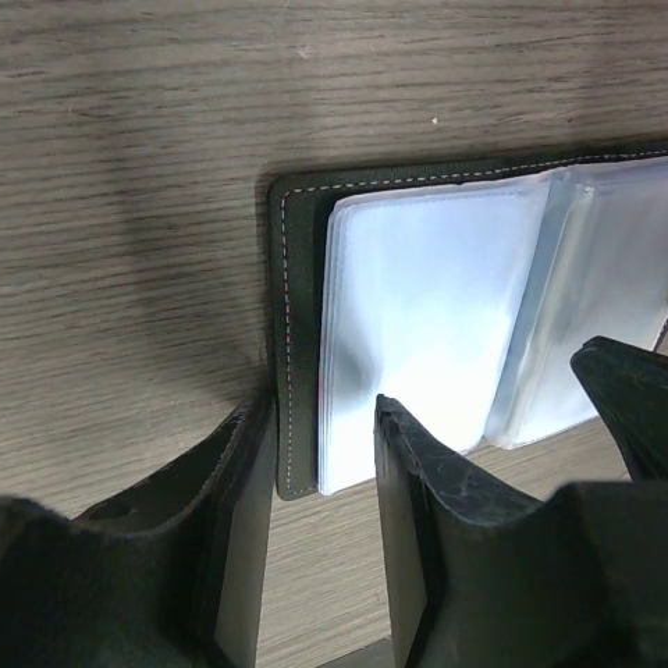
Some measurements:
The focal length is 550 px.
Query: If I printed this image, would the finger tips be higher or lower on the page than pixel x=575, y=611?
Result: The finger tips are higher in the image.
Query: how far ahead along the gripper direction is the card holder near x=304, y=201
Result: Roughly 17 millimetres ahead of the tips.
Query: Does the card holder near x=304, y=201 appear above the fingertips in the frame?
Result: Yes.
